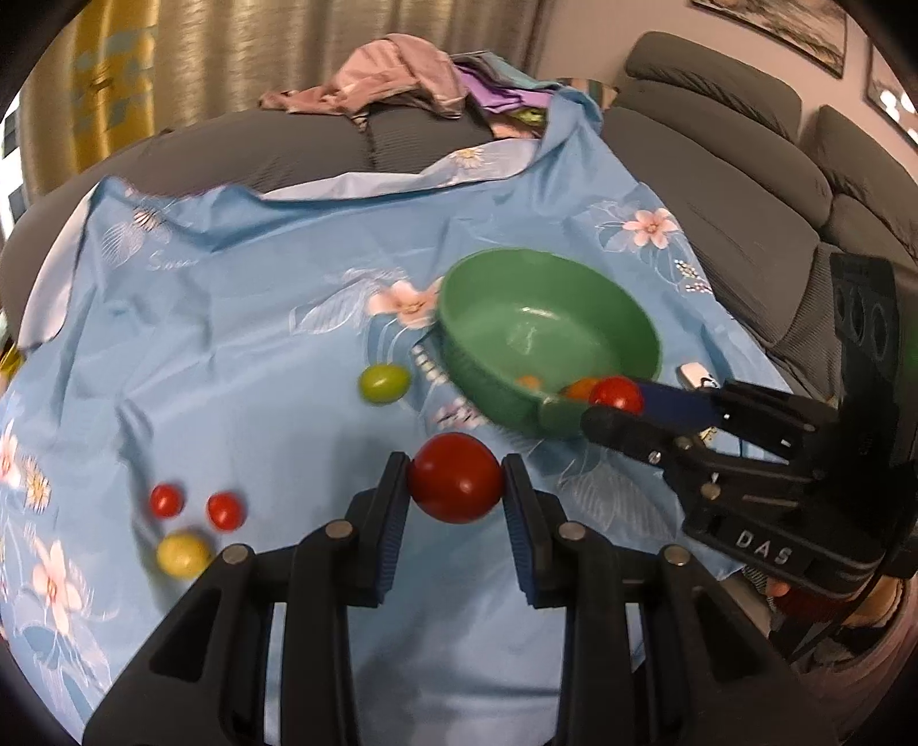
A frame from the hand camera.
Prompt: Which side of the yellow-green fruit @ <183, 555>, left or right in the camera view, faces away from the green fruit @ <384, 384>?
Response: Left.

Prompt: A speaker who always confuses left and right asks for 'the left one' of the yellow-green fruit @ <183, 555> and the red tomato @ <454, 475> in this picture. Which do they actually want, the red tomato @ <454, 475> or the yellow-green fruit @ <183, 555>?
Response: The red tomato.

Prompt: Would the lens need a longer focus distance for the red tomato @ <454, 475> than for the yellow-green fruit @ <183, 555>?
Response: No.

